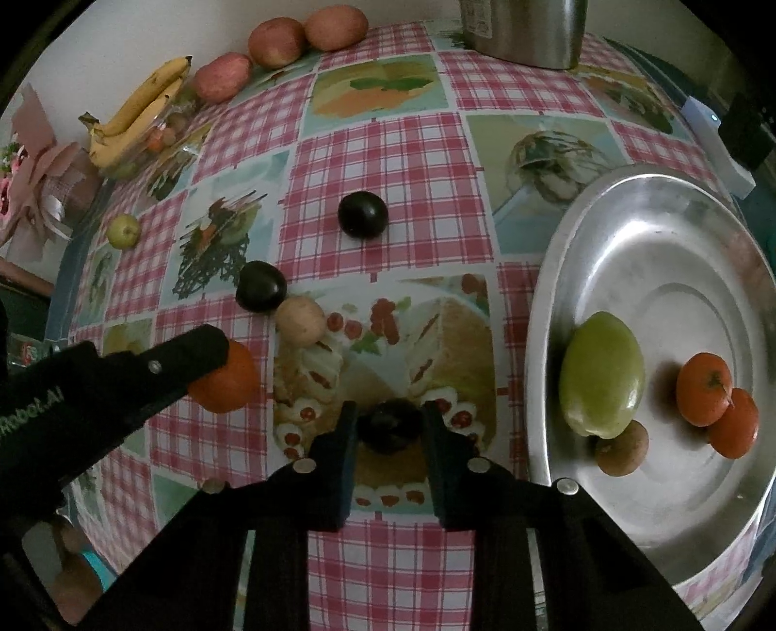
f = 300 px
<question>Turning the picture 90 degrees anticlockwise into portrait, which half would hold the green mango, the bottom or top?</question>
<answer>top</answer>
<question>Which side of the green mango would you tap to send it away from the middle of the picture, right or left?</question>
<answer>left</answer>
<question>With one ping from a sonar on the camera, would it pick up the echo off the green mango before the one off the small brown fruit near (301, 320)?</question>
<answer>yes</answer>
